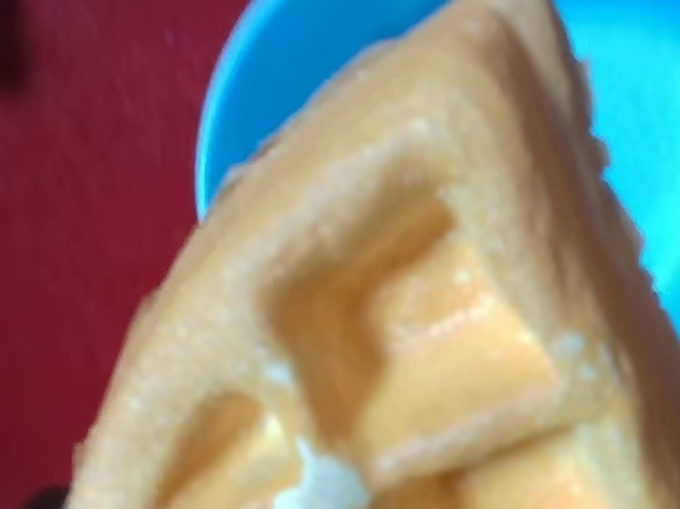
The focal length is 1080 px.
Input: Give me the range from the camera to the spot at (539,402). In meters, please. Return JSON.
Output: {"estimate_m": 0.084}
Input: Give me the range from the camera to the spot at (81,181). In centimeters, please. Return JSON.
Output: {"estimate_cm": 28.7}
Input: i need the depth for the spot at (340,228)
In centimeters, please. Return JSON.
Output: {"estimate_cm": 8.3}
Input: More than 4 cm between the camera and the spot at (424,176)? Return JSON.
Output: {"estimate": true}
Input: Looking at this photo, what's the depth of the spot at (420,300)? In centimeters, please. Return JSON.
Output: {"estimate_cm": 8.8}
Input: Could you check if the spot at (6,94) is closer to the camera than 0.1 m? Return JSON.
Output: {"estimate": false}
